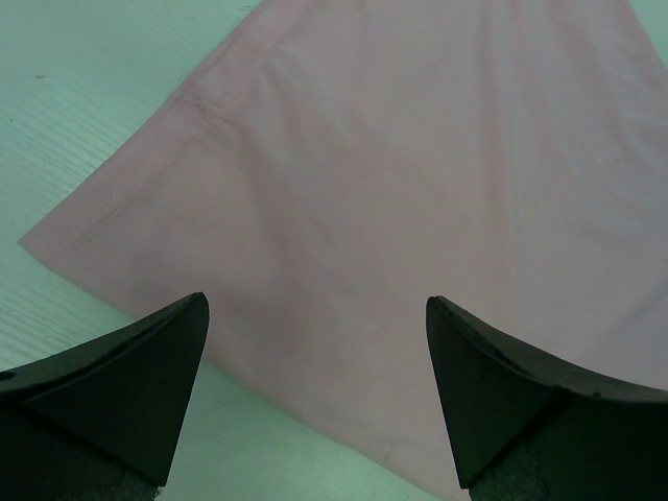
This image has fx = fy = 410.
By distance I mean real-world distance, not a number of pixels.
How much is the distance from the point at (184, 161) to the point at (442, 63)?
18.6 centimeters

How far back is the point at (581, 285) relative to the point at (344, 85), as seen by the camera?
9.9 centimeters

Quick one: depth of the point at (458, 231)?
29.0 centimeters

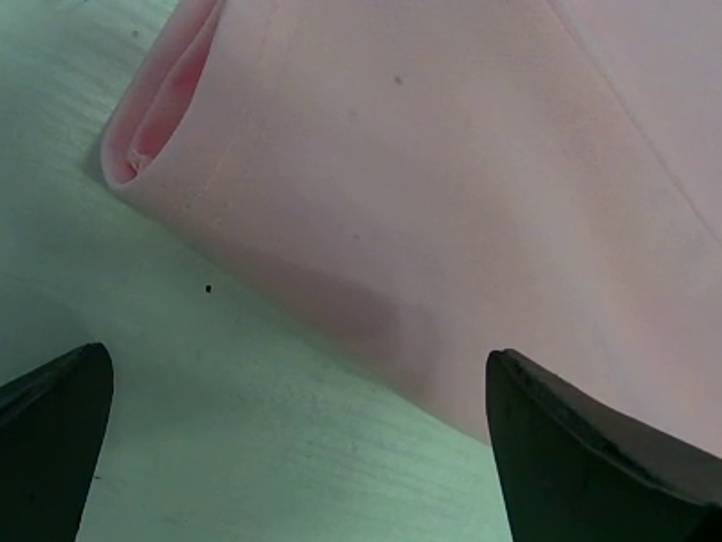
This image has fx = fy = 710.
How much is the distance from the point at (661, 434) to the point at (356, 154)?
9.1 centimeters

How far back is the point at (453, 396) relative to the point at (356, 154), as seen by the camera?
3.0 centimeters

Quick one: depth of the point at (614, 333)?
21.2 centimeters

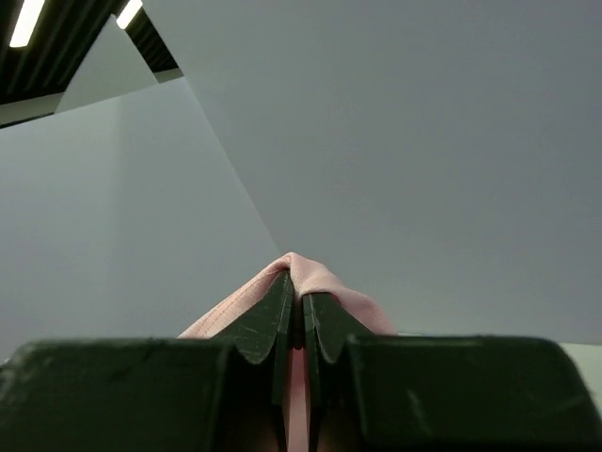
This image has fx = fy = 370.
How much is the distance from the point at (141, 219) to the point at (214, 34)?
47.7 centimeters

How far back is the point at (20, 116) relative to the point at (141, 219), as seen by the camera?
195.1 centimeters

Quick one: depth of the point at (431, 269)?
90.6 centimeters

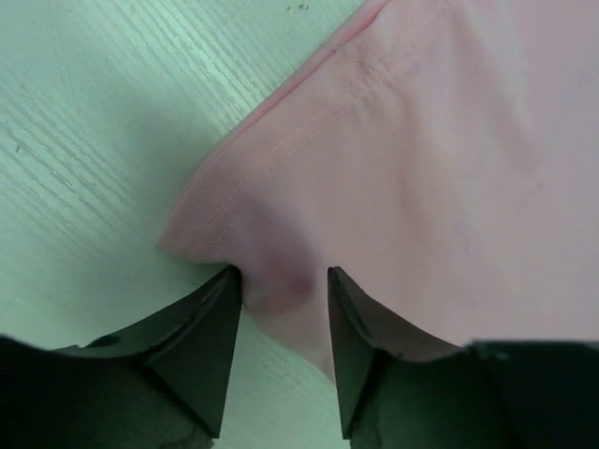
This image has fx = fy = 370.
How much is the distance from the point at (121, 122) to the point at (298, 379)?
13.6 centimeters

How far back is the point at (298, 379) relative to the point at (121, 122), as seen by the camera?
5.5 centimeters

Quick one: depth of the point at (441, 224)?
17.6 centimeters

